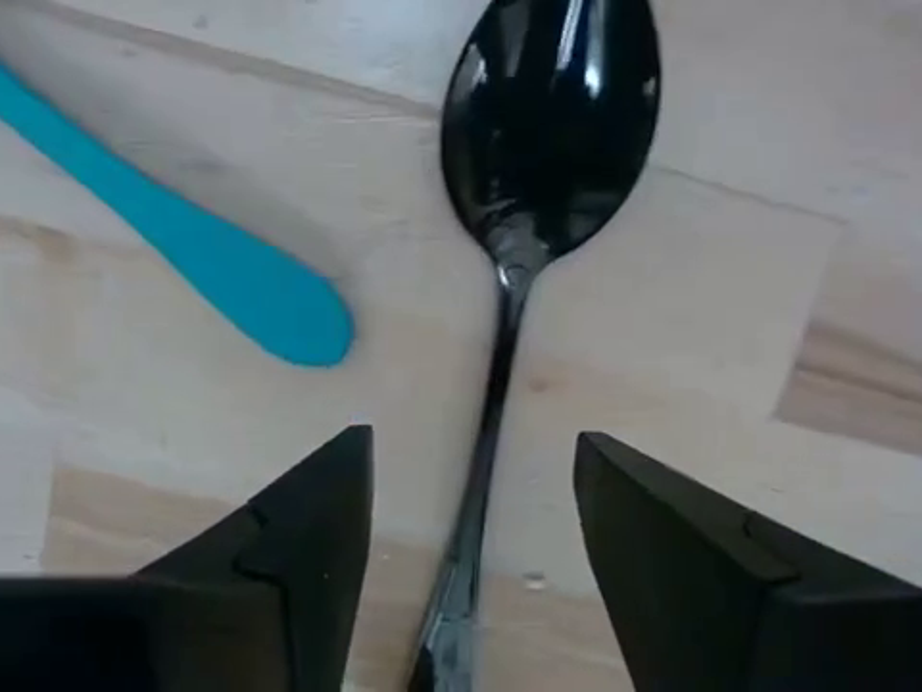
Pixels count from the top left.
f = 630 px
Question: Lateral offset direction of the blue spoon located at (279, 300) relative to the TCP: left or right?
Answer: left

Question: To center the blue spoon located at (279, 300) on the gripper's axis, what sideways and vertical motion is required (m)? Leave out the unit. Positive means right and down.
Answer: -0.039, -0.021

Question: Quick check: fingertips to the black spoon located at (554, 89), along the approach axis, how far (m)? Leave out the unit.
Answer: 0.022

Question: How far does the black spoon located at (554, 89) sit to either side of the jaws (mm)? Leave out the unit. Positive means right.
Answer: +13

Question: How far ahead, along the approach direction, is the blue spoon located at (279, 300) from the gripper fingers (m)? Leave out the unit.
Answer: 0.026

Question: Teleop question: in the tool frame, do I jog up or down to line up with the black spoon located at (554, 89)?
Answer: up

